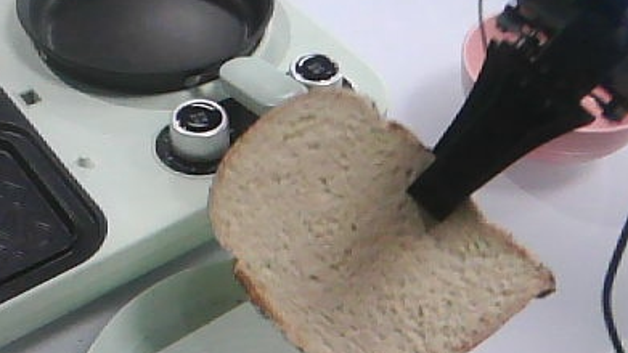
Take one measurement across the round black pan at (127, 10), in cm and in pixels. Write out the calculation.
Physical size ≈ 16.3 cm
Opposite edges: (16, 10), (272, 10)
Size in the image = 272 − 16 = 256 px
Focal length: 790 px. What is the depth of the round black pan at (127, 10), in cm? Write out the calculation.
Distance from the camera = focal length × physical size / size in the image = 790 × 16.3 / 256 = 50.3 cm
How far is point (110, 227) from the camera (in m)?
0.41
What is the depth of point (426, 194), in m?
0.31
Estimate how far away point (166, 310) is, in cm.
43.9
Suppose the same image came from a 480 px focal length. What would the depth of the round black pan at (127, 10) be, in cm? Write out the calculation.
Distance from the camera = focal length × physical size / size in the image = 480 × 16.3 / 256 = 30.6 cm
